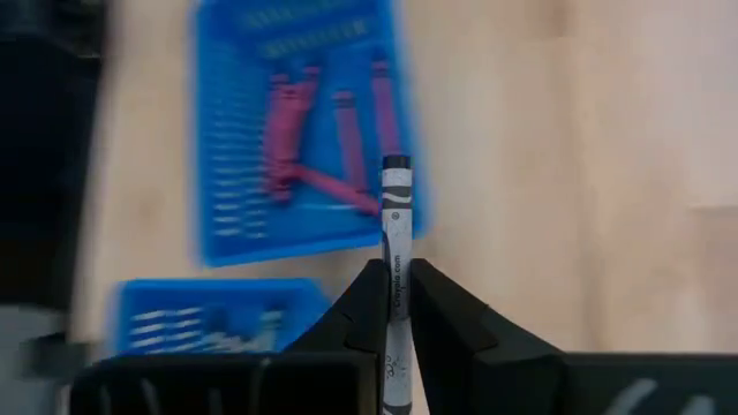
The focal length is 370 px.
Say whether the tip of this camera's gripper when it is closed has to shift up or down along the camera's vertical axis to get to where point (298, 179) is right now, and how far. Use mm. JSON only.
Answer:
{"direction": "up", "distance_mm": 38}

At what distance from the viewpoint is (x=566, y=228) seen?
19.6 cm

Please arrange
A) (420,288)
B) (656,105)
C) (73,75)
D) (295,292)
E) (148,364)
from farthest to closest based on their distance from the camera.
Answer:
(73,75), (656,105), (295,292), (420,288), (148,364)

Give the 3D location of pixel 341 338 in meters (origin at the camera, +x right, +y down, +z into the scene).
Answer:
(-0.004, 0.021, 0.062)

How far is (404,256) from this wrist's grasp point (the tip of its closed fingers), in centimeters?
0.7

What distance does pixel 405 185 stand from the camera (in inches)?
4.16

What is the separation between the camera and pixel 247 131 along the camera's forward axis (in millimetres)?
233

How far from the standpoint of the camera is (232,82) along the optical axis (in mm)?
228

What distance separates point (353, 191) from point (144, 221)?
0.513 feet

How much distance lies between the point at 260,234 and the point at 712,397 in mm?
215

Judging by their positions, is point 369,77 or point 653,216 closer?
point 653,216

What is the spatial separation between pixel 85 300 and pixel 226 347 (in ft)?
0.390

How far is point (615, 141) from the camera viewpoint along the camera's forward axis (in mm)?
198

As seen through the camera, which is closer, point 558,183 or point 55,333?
point 558,183

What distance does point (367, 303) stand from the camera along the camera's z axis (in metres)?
0.076

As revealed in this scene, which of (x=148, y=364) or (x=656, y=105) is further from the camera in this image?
(x=656, y=105)

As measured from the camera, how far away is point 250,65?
0.807 feet

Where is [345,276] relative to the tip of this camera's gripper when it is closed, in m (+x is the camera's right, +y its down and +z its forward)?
(-0.023, 0.020, 0.111)

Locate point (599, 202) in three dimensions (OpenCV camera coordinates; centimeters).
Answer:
(12.1, -0.4, 19.5)

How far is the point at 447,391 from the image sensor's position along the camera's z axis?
7.3cm

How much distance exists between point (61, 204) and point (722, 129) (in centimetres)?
42.1

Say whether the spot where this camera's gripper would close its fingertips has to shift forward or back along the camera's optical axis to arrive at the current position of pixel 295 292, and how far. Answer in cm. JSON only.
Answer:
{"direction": "forward", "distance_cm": 6.6}

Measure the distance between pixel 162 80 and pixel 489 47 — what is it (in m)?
0.233

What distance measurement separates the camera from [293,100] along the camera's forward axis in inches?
9.24

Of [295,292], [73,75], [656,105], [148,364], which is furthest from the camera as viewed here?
[73,75]

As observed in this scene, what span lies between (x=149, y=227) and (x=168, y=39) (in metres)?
0.144

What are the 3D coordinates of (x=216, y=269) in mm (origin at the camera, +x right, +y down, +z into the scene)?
(-98, 38, 243)
